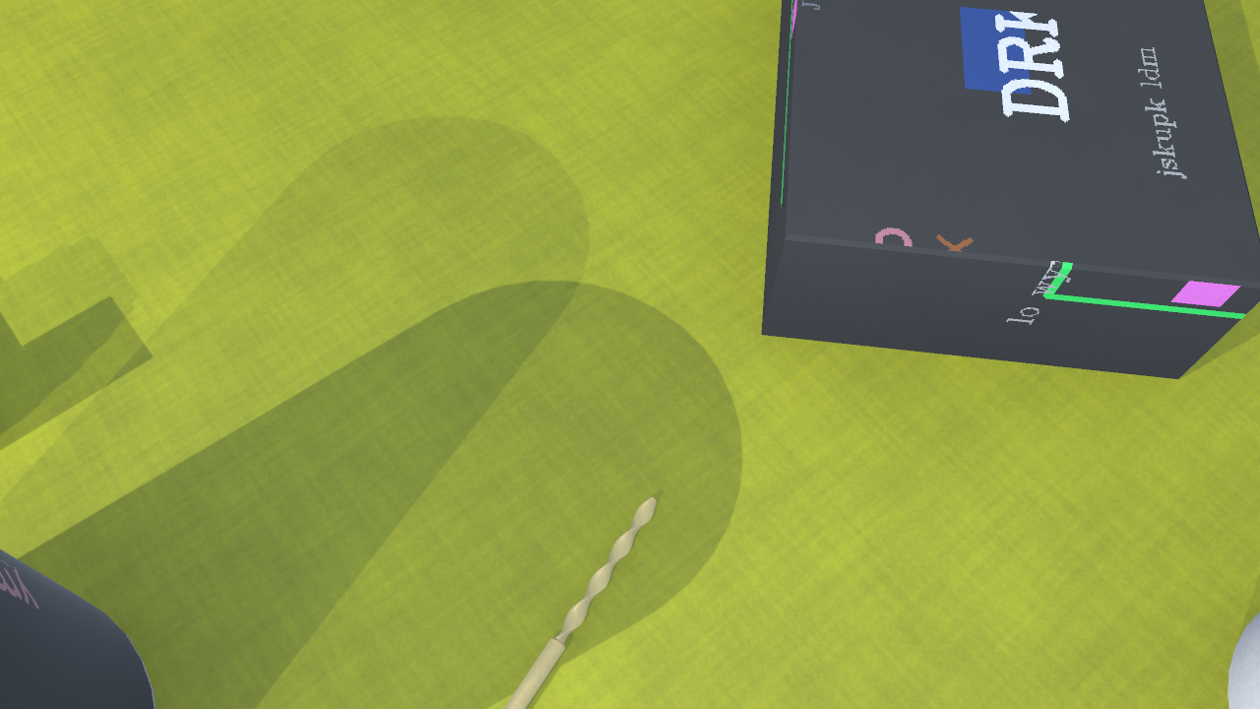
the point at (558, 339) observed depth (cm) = 21.4
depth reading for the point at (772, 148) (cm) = 24.1
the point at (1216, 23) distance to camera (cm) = 26.4
